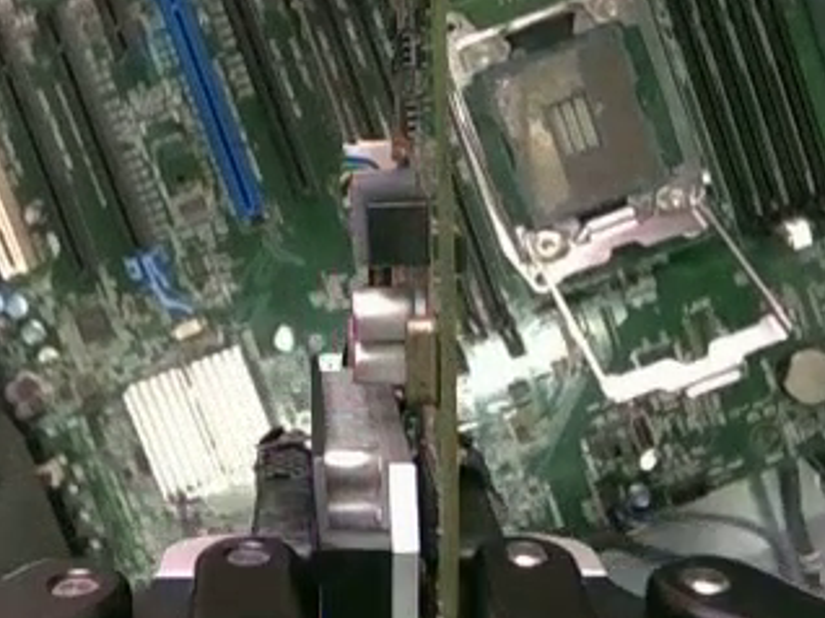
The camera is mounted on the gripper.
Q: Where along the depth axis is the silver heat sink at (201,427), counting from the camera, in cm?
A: 35.8 cm
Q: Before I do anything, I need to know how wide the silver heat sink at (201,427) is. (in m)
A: 0.044 m
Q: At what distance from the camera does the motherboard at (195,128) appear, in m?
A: 0.355 m
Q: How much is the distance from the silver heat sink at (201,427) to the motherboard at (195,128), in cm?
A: 10.4 cm
